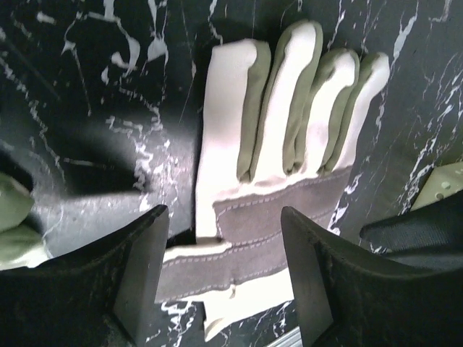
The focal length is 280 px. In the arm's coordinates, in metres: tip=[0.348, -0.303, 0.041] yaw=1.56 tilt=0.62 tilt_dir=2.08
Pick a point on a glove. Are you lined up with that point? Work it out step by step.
Glove: pixel (278, 147)
Going straight down, the gripper lands at: (206, 192)
Offset right in the picture: about 0.043 m
Offset up in the picture: about 0.020 m
Picture right, in the arm's axes = (cos(yaw), sin(yaw)) = (cos(1.56), sin(1.56)) = (0.011, 1.000)
Picture up, in the arm's axes = (-sin(yaw), cos(yaw)) = (-1.000, 0.011)
Move = offset right * picture right + offset up * picture up = 0.043 * (0.011, 1.000) + 0.020 * (-1.000, 0.011) = (-0.020, 0.043) m
New position = tip + move = (0.348, -0.303) + (-0.020, 0.043) = (0.328, -0.260) m
Distance to move = sqrt((-0.020)^2 + 0.043^2) = 0.047 m
Lined up (within 0.02 m)? 0.047 >= 0.02, so no
